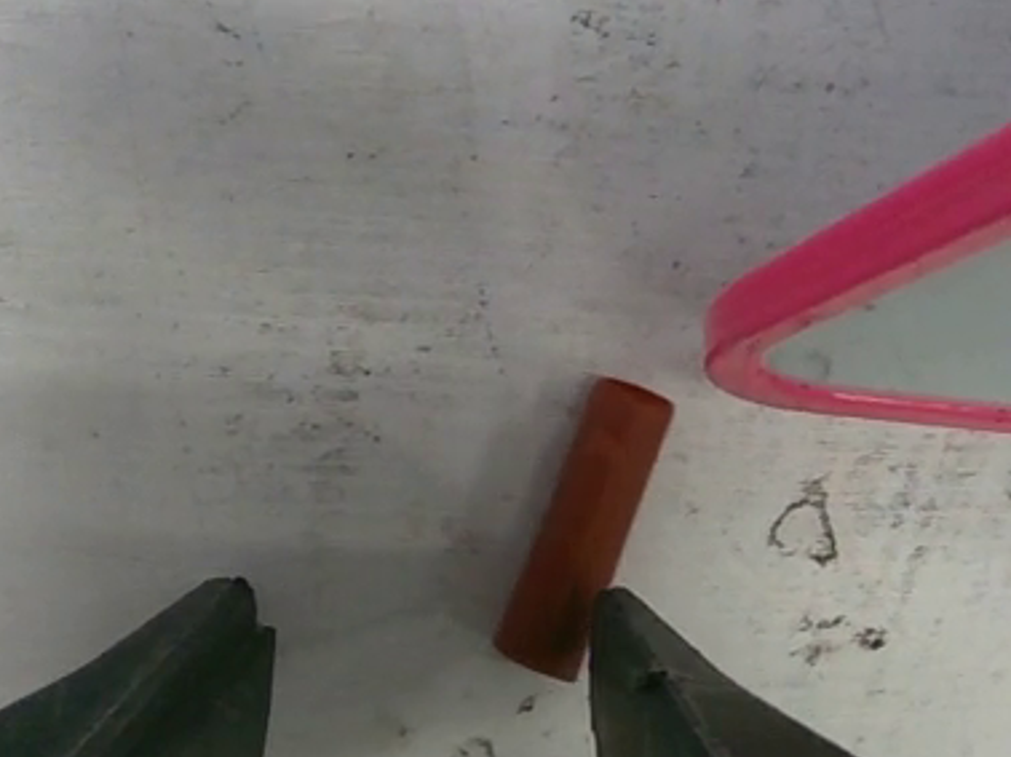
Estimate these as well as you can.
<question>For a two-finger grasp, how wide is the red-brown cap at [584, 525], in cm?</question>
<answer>1.2</answer>
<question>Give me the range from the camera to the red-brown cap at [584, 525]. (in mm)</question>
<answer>156</answer>
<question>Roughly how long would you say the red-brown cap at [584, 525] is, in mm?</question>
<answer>43</answer>
